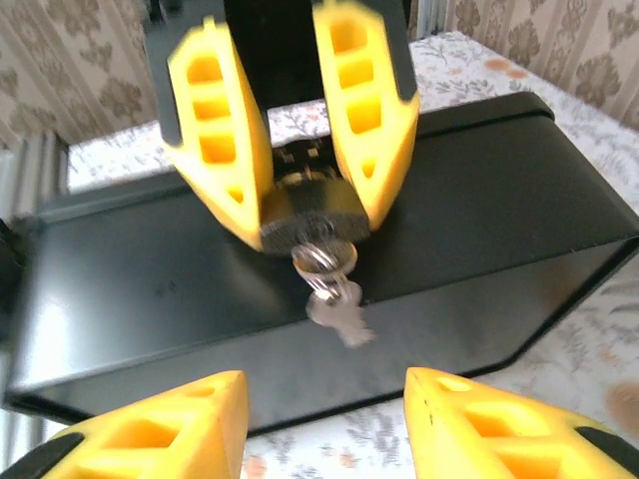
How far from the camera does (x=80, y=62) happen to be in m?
0.599

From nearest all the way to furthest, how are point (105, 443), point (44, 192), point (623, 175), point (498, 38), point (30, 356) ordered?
point (105, 443)
point (30, 356)
point (623, 175)
point (44, 192)
point (498, 38)

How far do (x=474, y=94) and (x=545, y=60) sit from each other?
5.05 inches

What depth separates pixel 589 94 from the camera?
0.544 m

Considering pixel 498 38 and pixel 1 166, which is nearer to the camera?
pixel 1 166

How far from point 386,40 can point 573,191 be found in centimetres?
10.3

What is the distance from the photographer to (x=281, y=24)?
140 millimetres

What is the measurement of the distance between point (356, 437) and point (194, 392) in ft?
0.826

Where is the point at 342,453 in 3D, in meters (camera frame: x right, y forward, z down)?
(0.015, 0.289, 0.160)

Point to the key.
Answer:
[337, 314]

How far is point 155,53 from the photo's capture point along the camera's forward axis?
0.113 meters

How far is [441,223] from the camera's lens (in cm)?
15.4

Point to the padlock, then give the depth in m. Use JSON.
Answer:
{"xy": [306, 209], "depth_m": 0.110}

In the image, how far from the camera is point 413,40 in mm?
795

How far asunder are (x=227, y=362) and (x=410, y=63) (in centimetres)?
12.6

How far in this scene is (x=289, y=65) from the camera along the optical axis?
15.7 centimetres

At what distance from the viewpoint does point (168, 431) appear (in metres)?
0.072

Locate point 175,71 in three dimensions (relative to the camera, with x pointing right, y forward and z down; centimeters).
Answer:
(-4.3, 11.2, -4.9)

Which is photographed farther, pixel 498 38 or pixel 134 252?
pixel 498 38
